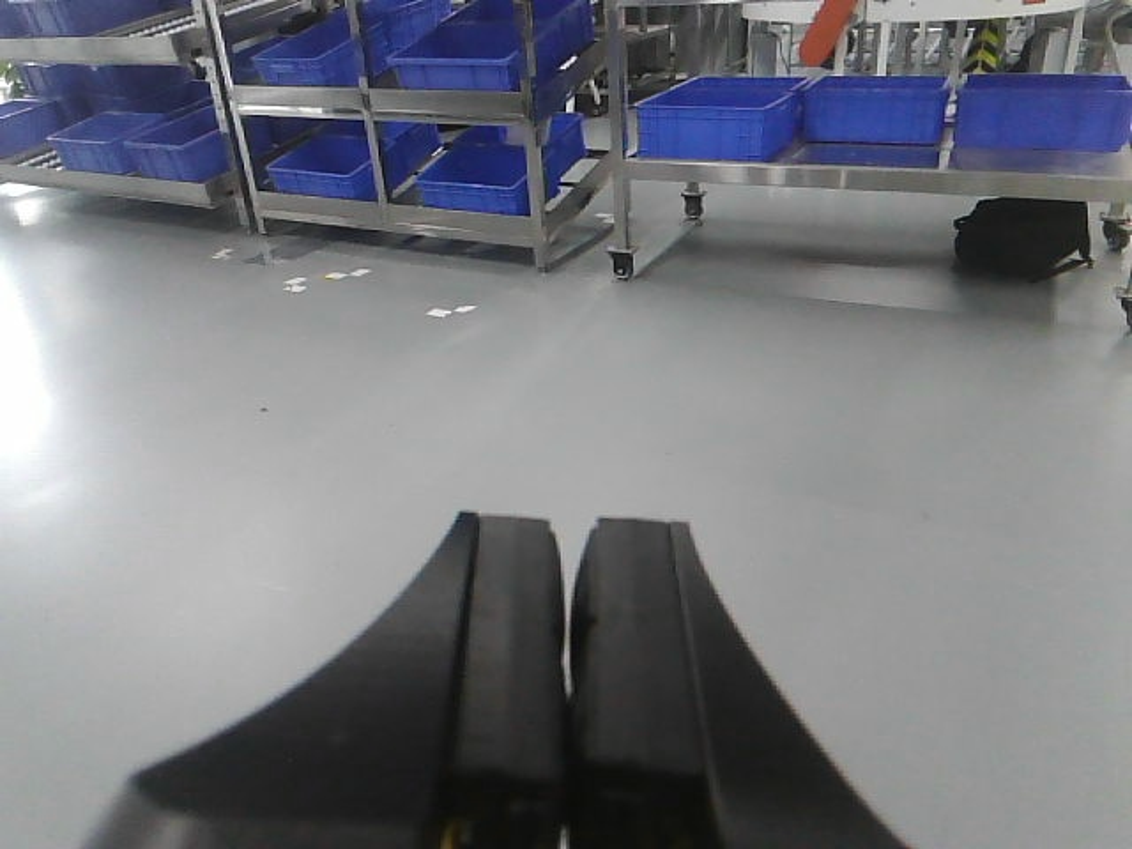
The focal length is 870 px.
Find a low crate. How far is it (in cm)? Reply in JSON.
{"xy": [858, 110], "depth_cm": 260.7}
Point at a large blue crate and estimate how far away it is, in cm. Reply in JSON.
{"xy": [1009, 110], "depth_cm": 244.6}
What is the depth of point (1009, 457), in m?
1.708
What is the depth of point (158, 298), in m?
2.832
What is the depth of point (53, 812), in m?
1.129
